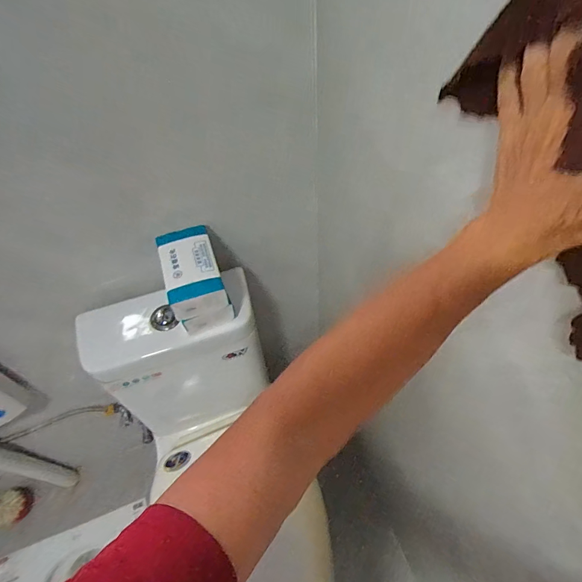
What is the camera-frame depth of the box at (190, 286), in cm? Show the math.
Edges: (175, 231), (208, 329)
True size across the view ~ 18.7 cm
Apparent size = sqrt((208 - 175)**2 + (329 - 231)**2) = 103 px
Focal length ~ 380 px
Depth = focal length * true size / apparent size = 380 * 18.7 / 103 = 69.0 cm
